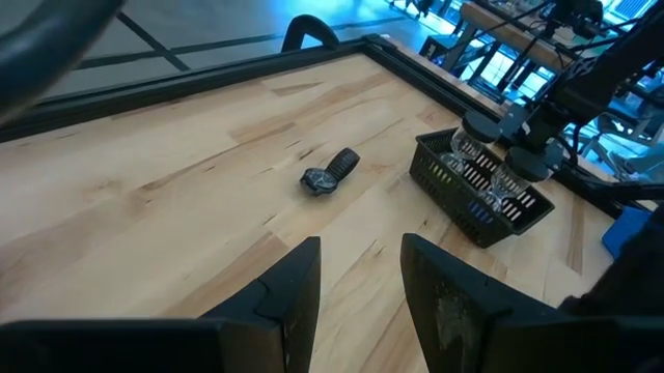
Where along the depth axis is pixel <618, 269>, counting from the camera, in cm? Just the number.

18.4

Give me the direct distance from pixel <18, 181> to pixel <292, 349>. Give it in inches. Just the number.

11.7

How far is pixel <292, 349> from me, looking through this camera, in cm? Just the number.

6.3

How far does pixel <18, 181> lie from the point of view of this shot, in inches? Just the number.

9.8

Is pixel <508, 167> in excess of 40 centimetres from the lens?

Nope

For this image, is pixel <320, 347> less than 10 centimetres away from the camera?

Nope

